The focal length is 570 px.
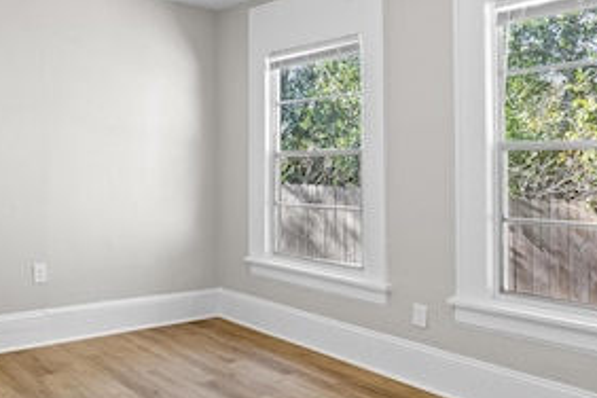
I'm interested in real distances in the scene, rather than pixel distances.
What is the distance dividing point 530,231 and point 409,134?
0.79 m

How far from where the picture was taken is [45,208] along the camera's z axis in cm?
364

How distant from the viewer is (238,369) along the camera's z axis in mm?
3530

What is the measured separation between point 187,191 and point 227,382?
5.69 ft

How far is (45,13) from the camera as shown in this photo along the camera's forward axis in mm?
3557

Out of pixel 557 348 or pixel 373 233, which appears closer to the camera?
pixel 557 348

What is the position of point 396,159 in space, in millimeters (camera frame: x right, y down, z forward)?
(531, -242, 3625)

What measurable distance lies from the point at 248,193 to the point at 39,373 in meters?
2.08

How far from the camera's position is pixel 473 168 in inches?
131

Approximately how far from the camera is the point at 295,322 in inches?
162

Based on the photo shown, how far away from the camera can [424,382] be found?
11.4 feet

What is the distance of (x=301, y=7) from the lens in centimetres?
407

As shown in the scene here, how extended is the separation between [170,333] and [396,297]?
163cm

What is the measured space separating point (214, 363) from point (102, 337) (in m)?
0.90

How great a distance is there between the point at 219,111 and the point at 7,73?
1.83 metres

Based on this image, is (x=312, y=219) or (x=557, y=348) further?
(x=312, y=219)

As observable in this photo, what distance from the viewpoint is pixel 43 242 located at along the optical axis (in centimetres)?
364

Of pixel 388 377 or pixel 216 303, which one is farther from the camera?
pixel 216 303

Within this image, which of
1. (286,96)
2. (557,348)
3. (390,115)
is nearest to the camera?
(557,348)

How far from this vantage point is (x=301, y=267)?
4127 millimetres

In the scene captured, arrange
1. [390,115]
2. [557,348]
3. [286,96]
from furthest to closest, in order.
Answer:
[286,96] → [390,115] → [557,348]

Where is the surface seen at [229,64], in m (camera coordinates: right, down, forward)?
(-0.59, -1.11, 4.63)

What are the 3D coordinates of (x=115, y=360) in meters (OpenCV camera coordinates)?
(-1.16, 1.02, 3.47)
